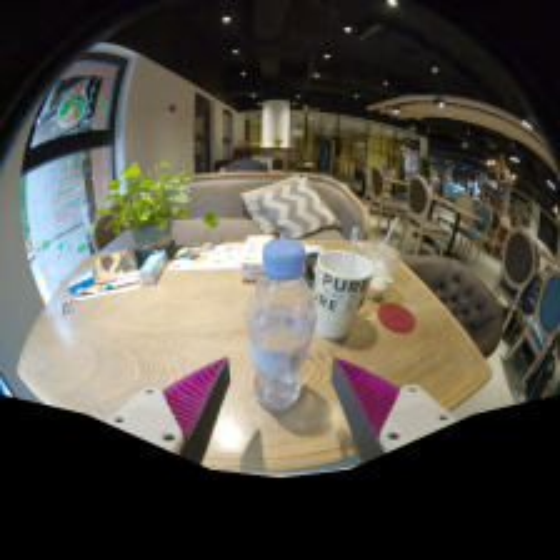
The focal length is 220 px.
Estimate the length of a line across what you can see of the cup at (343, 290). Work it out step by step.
Real size: about 15.1 cm
Endpoints: (343, 251), (343, 338)
Size in the image = 338 - 251 = 87 px
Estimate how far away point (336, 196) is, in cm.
139.0
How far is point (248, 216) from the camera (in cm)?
150.6
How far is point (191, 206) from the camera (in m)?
1.45
